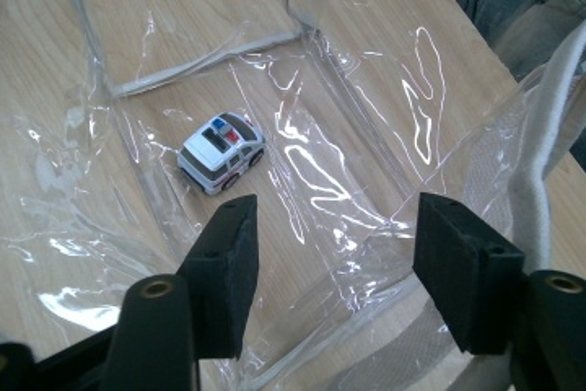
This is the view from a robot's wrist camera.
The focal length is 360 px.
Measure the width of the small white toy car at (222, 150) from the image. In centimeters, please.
It's about 5.5 cm across.
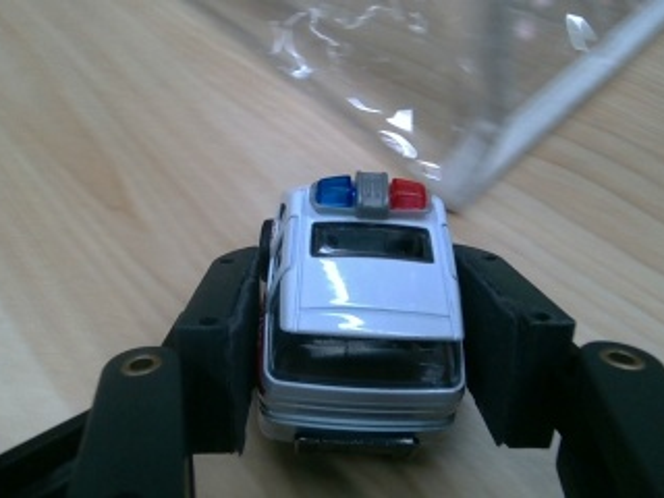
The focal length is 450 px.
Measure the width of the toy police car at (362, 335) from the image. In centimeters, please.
It's about 3.3 cm across.
